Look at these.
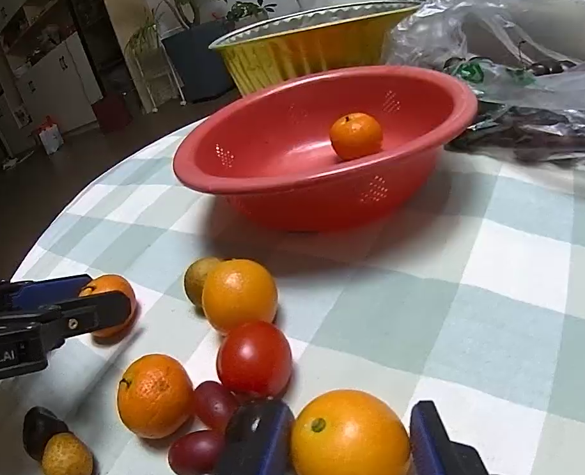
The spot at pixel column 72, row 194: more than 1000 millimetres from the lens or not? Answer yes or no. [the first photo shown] yes
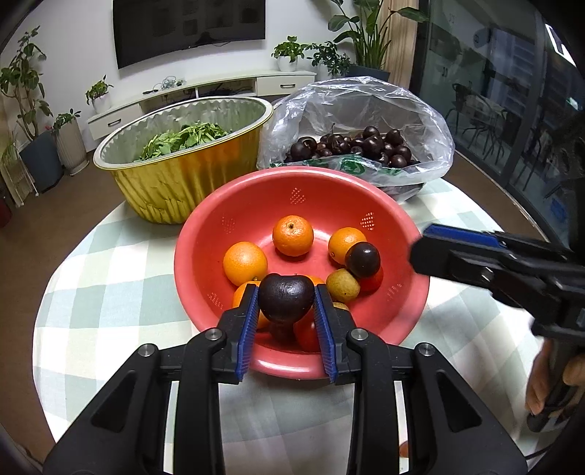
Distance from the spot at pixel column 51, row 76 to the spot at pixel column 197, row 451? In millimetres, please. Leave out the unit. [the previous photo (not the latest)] 4342
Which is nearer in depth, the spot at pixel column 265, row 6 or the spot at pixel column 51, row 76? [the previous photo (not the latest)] spot at pixel column 265, row 6
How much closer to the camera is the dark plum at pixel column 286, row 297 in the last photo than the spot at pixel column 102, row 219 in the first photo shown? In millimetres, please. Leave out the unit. 249
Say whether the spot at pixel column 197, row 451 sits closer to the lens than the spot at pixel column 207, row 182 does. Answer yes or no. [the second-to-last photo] yes
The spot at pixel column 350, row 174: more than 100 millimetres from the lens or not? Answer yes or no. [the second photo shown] yes
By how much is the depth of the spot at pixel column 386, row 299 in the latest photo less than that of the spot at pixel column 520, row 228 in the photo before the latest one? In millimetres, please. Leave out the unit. 36
